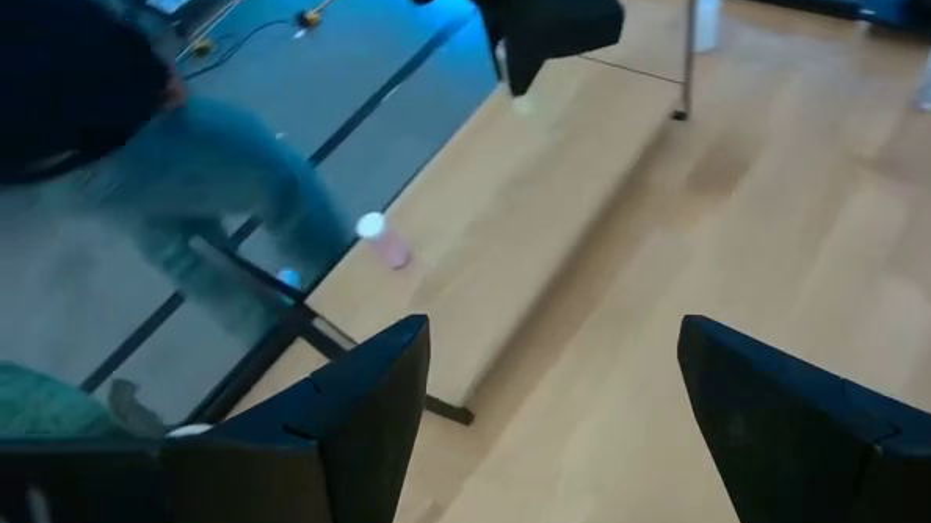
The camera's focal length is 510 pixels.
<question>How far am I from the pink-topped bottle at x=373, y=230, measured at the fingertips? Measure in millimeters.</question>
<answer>365</answer>
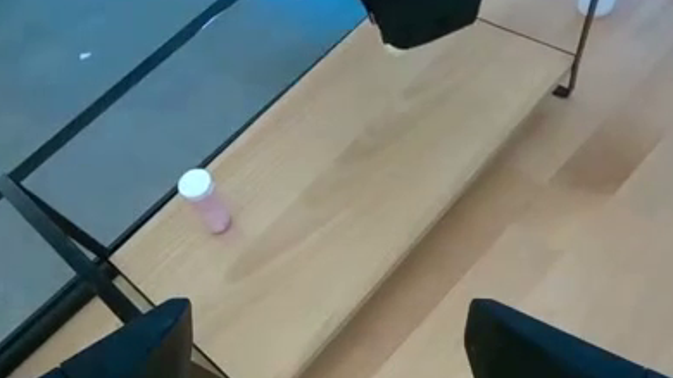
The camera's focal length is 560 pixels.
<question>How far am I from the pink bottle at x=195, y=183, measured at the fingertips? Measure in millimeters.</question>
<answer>339</answer>
